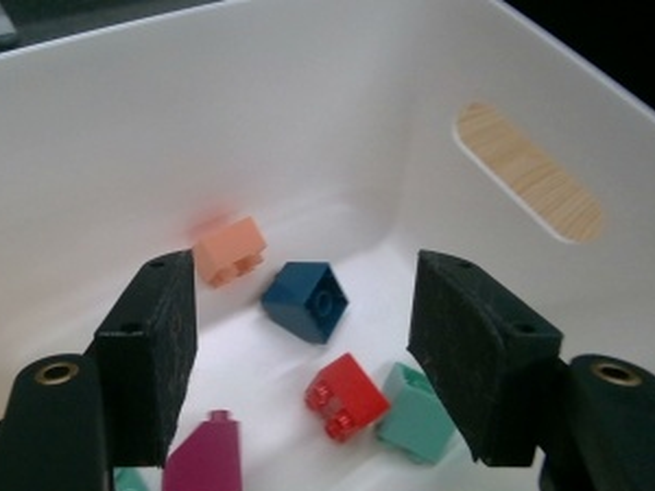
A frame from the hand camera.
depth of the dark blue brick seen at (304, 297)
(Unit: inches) 9.4 inches
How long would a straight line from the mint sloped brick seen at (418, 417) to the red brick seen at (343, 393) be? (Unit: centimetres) 3.7 centimetres
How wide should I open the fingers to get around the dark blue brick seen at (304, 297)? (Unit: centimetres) 3.9 centimetres
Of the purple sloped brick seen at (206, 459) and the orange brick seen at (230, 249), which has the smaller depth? the purple sloped brick
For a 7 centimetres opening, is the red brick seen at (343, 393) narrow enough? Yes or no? yes
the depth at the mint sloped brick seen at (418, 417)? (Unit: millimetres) 226 millimetres
